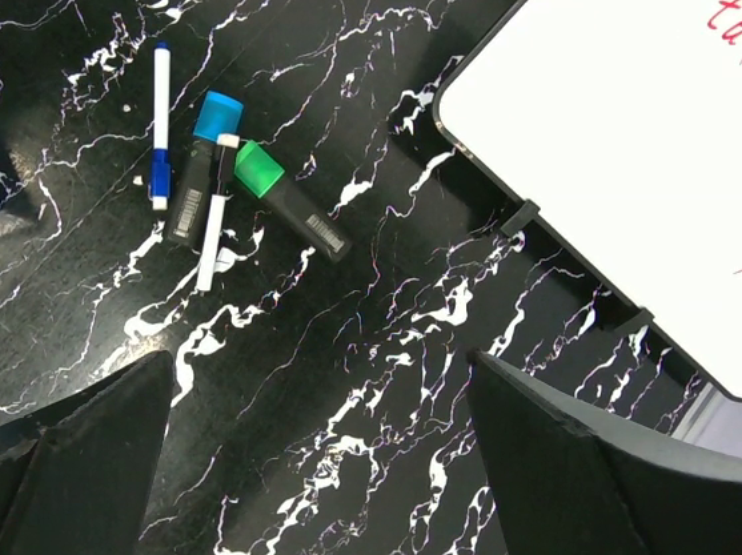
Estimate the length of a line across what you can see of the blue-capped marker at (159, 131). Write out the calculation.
True size ≈ 11.4 cm
Opposite edges: (159, 43), (159, 210)
Size in the image = 210 - 43 = 167 px
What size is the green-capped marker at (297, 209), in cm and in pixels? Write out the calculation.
True size ≈ 10.4 cm
Opposite edges: (239, 152), (343, 255)
Size in the image = sqrt((343 - 239)^2 + (255 - 152)^2) = 146 px
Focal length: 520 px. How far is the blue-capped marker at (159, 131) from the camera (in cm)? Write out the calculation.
Distance from the camera = focal length * true size / size in the image = 520 * 11.4 / 167 = 35.5 cm
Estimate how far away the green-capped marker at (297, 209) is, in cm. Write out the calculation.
Distance from the camera = focal length * true size / size in the image = 520 * 10.4 / 146 = 37.0 cm
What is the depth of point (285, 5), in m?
0.376
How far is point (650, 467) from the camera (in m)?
0.069
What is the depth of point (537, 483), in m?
0.102
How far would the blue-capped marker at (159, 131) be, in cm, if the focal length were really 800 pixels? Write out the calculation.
Distance from the camera = focal length * true size / size in the image = 800 * 11.4 / 167 = 54.6 cm
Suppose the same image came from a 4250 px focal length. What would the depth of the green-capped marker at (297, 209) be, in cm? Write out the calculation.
Distance from the camera = focal length * true size / size in the image = 4250 * 10.4 / 146 = 302.7 cm
